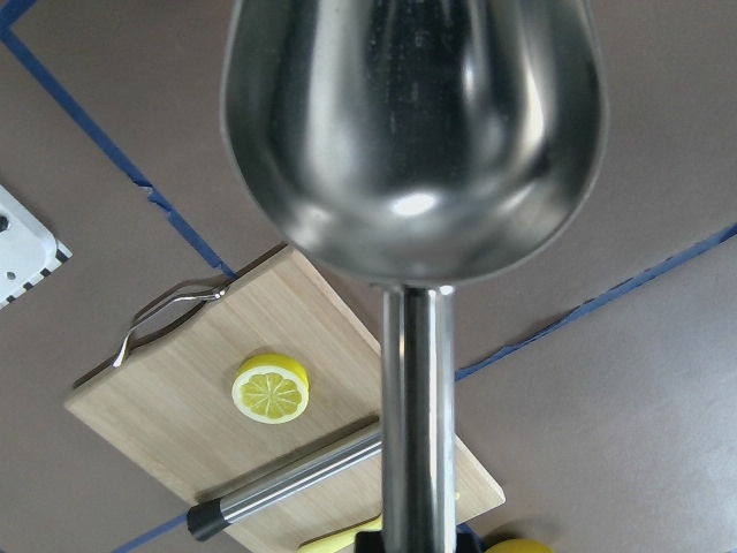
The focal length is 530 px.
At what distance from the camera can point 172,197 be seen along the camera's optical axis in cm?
37.1

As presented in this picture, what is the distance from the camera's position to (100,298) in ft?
1.335

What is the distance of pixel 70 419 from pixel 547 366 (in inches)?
16.30

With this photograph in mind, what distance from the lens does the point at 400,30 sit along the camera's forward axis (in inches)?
4.11

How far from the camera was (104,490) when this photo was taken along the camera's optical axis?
50.4 centimetres

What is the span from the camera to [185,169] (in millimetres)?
362

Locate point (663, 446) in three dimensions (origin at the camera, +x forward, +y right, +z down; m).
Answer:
(0.506, 0.280, 0.164)

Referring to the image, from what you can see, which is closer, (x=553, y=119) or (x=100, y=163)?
(x=553, y=119)

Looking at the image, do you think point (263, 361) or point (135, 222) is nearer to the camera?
point (135, 222)

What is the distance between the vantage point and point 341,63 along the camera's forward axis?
107 millimetres

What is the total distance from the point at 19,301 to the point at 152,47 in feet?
0.731

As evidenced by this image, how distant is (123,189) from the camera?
0.367 meters

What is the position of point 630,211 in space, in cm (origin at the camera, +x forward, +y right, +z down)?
(39.0, 19.1, -4.6)

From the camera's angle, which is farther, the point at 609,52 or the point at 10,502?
the point at 10,502

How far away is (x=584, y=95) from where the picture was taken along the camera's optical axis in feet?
0.386

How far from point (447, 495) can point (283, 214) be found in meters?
0.072

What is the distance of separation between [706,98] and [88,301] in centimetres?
46.4

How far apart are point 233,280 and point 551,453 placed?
33.6 cm

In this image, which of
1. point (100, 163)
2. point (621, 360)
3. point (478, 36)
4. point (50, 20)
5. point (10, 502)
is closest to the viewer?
point (478, 36)

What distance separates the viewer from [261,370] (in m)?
0.404

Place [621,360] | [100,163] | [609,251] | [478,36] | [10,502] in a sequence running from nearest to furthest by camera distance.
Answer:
[478,36] < [100,163] < [609,251] < [621,360] < [10,502]

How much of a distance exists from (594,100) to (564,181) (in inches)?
0.78

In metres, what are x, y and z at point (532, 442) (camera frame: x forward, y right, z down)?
(0.497, 0.152, 0.157)
